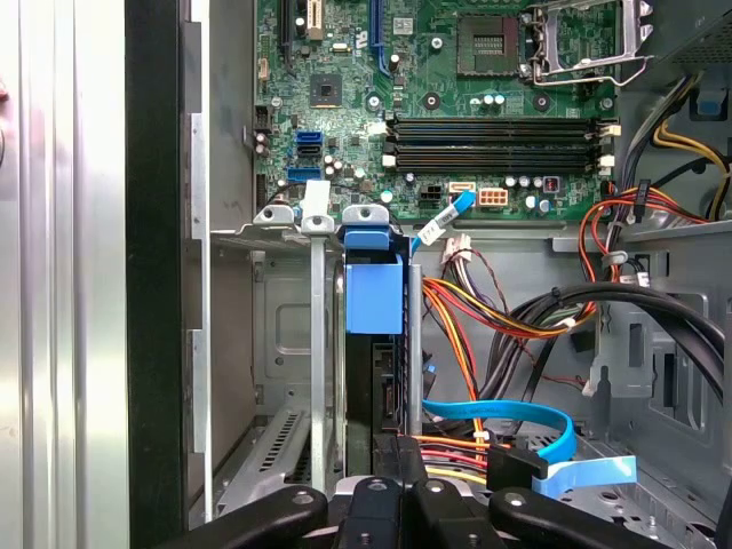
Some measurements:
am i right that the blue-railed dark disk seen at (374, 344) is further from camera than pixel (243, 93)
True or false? false
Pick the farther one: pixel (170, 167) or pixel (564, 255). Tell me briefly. Pixel (564, 255).
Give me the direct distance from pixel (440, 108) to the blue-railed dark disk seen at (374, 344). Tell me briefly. About 201 mm apart.
